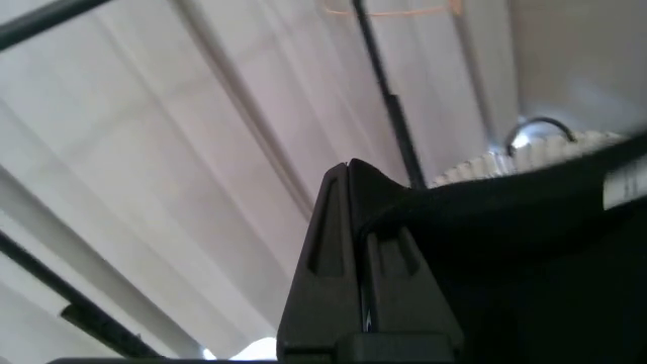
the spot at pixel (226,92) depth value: 91.7 centimetres
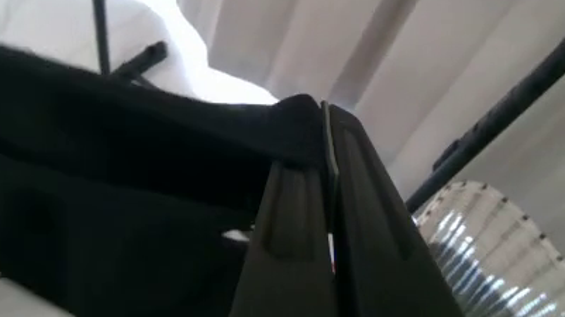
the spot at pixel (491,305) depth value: 76.0 centimetres
